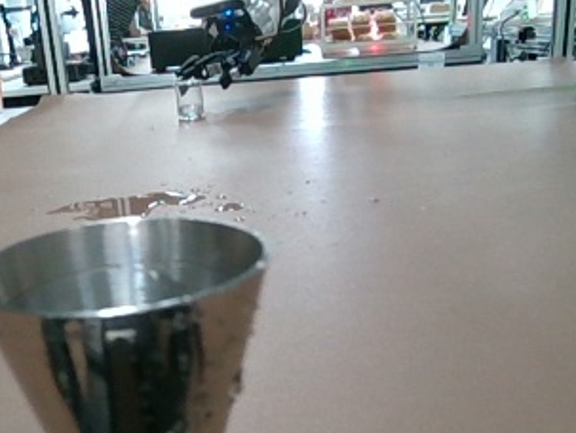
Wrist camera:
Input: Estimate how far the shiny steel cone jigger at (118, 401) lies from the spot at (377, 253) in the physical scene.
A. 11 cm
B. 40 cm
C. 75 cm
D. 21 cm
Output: B.
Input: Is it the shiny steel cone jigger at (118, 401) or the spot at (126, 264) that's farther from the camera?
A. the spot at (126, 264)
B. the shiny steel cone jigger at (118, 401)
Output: A.
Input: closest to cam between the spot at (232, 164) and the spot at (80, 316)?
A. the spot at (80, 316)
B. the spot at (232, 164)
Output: A.
